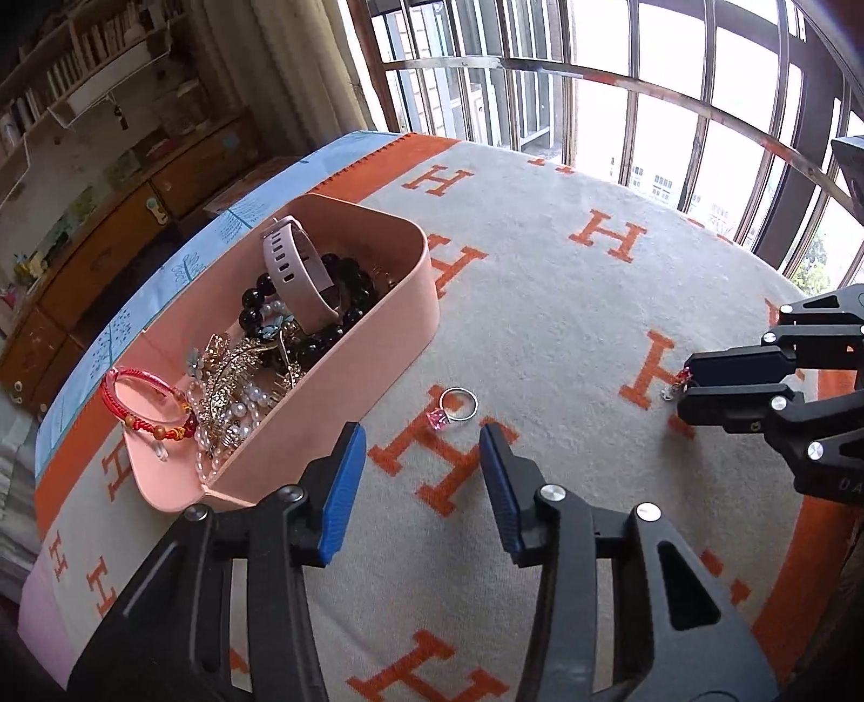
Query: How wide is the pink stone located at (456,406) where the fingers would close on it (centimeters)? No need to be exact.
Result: roughly 2 cm
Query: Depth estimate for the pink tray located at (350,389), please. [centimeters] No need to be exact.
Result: 13 cm or so.
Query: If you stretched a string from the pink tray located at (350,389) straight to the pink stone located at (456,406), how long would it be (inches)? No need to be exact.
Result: It comes to 2 in.
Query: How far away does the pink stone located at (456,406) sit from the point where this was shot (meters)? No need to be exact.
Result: Roughly 0.14 m from the viewpoint.
